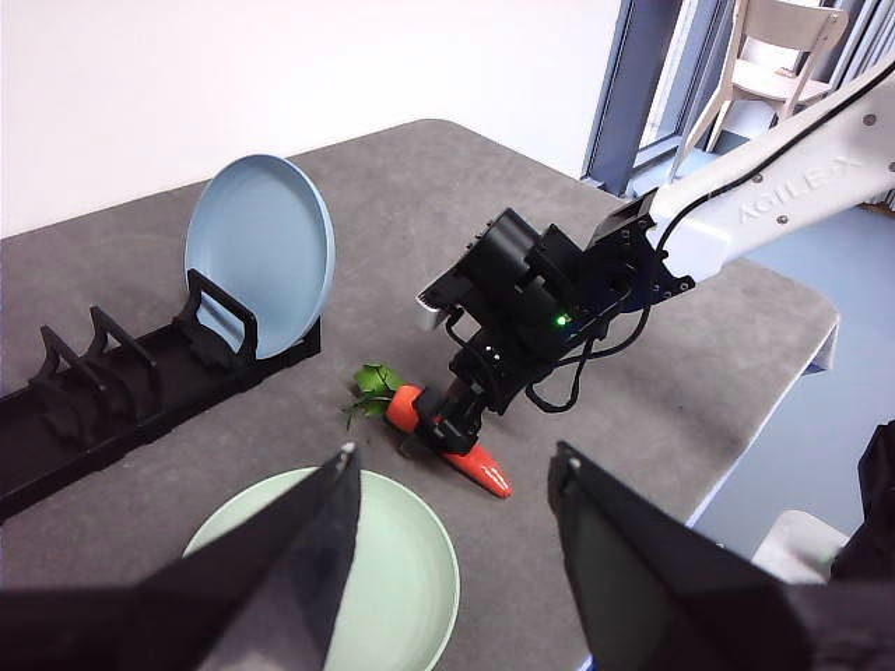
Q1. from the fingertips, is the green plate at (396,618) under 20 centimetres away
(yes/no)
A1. No.

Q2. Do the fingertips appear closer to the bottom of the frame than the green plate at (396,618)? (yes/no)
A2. No.

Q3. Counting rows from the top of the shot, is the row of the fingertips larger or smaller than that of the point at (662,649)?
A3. Smaller.

